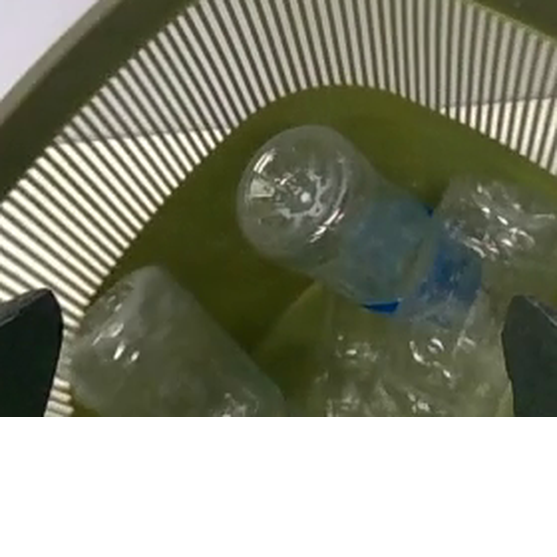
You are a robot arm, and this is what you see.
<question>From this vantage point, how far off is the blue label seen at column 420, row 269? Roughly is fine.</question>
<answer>I'd estimate 36 centimetres.</answer>
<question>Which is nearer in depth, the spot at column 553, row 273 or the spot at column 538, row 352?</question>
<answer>The spot at column 538, row 352, by the look of it.</answer>
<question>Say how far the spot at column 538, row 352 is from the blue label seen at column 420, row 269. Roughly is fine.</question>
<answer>23 centimetres</answer>
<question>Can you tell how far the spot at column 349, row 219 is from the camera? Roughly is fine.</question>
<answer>Around 33 centimetres.</answer>
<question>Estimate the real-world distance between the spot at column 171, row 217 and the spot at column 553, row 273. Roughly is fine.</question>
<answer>Somewhere around 18 centimetres.</answer>
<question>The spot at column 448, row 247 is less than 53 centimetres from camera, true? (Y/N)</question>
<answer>Y</answer>
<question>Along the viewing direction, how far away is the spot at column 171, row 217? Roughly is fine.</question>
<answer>The spot at column 171, row 217 sits about 37 centimetres away.</answer>
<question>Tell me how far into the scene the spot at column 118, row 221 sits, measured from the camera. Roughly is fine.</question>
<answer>Estimated at 34 centimetres.</answer>
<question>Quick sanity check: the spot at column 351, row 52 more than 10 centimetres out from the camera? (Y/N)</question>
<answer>Y</answer>
